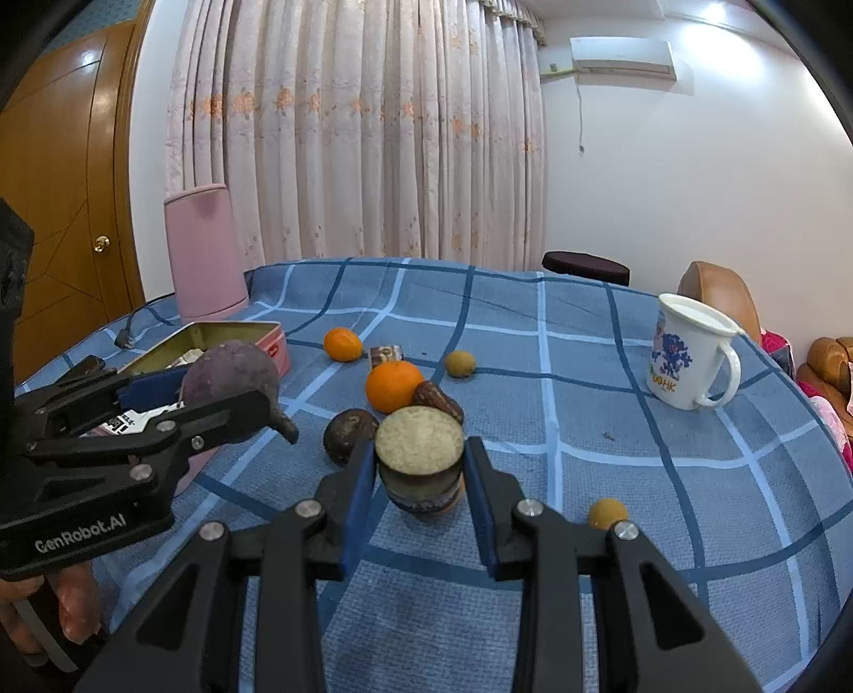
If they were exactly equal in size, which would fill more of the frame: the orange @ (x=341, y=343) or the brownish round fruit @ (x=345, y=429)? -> the brownish round fruit
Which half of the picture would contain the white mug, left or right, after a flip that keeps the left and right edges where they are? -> right
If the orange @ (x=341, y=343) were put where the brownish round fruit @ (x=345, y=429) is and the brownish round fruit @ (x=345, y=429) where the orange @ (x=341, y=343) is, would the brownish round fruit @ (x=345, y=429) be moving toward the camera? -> no
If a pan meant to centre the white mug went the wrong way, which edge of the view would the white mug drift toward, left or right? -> right
